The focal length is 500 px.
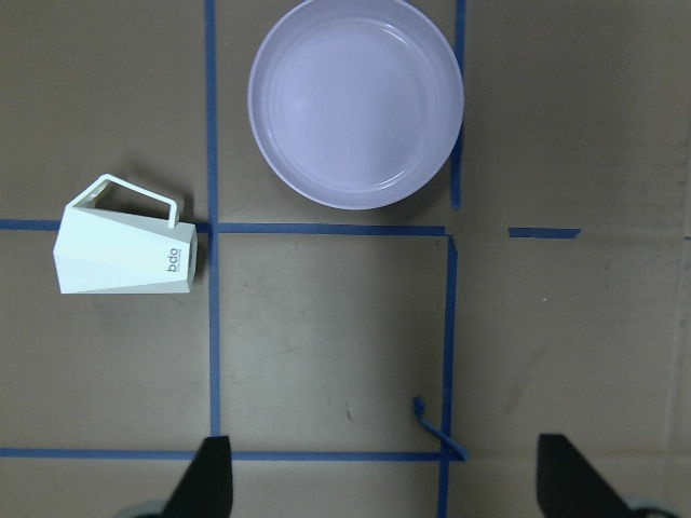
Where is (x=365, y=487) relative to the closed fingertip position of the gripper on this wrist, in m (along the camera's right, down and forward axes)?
(0.004, 0.186, 0.371)

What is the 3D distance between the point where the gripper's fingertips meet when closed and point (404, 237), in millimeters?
353

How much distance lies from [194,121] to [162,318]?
199 millimetres

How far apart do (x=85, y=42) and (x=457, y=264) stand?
0.419 meters

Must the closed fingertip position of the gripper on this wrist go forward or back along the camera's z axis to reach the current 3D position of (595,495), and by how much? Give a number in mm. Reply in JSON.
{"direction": "back", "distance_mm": 48}

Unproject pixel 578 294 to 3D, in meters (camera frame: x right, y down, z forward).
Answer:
(0.234, 0.037, 0.514)

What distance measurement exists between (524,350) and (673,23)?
13.97 inches

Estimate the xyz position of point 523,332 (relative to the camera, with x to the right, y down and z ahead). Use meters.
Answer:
(0.179, 0.077, 0.517)

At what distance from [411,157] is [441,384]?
0.773 ft

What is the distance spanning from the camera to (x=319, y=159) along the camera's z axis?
1.593 feet

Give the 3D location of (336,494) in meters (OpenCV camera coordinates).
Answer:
(-0.015, 0.252, 0.531)

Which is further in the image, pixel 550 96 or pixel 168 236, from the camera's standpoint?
pixel 550 96

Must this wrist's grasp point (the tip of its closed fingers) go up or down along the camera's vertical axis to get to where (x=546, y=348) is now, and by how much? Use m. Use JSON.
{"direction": "down", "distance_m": 0.035}

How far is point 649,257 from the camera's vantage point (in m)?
0.512

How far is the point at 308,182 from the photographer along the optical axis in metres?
0.484

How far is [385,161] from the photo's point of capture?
48.8 cm

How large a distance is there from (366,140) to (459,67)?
0.377ft

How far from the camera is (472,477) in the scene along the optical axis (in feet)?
1.750

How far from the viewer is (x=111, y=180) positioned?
1.497ft

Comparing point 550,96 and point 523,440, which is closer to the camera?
point 550,96

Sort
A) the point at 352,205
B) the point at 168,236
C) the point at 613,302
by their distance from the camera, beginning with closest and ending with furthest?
the point at 168,236, the point at 352,205, the point at 613,302

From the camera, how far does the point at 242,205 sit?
494 millimetres

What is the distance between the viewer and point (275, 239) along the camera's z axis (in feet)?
1.637

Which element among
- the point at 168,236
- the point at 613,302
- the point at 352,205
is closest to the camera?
the point at 168,236

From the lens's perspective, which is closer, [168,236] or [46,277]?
[168,236]

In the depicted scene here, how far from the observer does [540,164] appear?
49.8 cm

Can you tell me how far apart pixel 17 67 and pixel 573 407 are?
652mm
